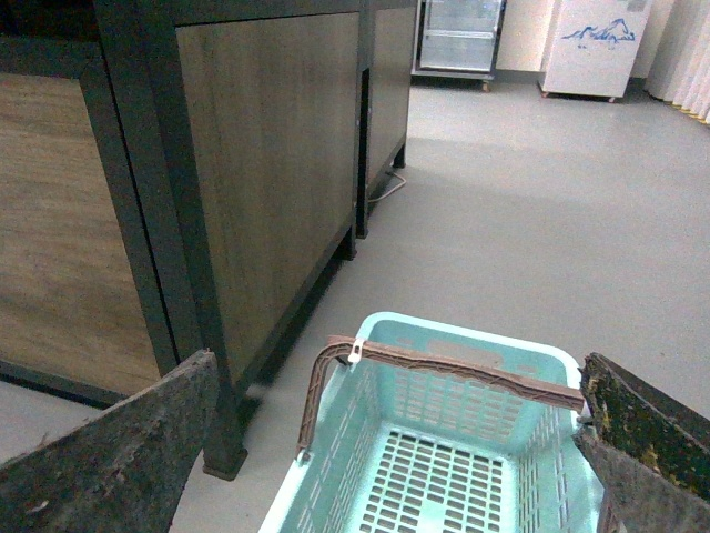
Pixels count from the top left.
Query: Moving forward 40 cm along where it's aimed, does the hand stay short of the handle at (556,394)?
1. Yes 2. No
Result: 2
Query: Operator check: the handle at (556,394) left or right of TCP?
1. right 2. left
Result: 1
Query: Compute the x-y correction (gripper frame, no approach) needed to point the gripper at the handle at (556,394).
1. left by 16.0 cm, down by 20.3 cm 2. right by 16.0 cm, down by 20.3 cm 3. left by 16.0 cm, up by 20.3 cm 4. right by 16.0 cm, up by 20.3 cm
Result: 2
